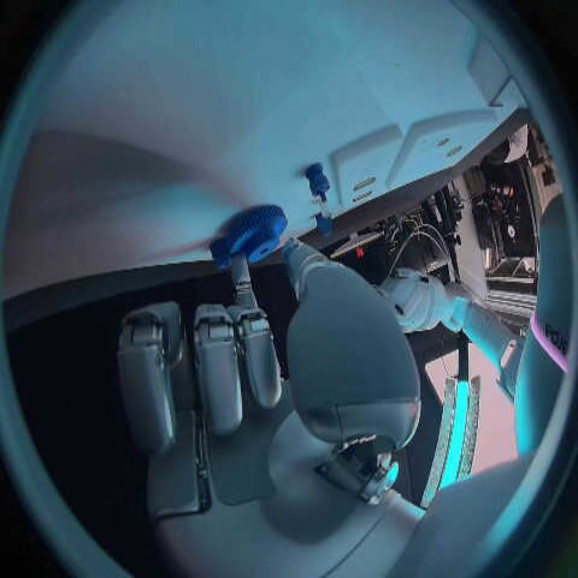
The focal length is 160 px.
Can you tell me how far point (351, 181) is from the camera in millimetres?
123

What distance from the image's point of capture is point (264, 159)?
7.7 centimetres

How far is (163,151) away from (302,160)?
0.08m

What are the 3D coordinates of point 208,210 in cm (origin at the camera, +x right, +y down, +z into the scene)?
(-5.1, -4.2, 9.8)

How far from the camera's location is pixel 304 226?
0.24 metres

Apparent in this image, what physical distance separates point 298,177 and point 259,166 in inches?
1.41

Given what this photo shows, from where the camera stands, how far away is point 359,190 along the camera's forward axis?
15.2cm

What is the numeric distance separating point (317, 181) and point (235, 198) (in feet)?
0.18

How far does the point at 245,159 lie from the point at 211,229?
0.07 m

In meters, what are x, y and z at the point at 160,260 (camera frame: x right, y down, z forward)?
(-0.115, -0.020, 0.123)

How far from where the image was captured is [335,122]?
65mm

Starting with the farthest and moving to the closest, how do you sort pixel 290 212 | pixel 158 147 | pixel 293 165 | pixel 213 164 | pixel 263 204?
1. pixel 290 212
2. pixel 263 204
3. pixel 293 165
4. pixel 213 164
5. pixel 158 147

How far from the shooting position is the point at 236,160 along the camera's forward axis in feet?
0.23

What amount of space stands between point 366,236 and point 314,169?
153.9cm

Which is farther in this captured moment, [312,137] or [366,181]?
[366,181]

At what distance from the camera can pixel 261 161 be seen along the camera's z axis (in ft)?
0.26

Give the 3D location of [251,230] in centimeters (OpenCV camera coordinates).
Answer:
(-2.7, -3.7, 12.6)

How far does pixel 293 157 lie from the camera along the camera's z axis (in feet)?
0.27

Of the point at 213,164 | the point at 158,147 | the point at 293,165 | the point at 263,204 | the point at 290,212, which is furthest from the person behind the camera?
the point at 290,212

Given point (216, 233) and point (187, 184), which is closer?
point (187, 184)

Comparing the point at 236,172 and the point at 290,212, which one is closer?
the point at 236,172

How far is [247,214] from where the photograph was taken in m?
0.13

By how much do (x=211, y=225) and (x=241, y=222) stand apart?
2.5cm
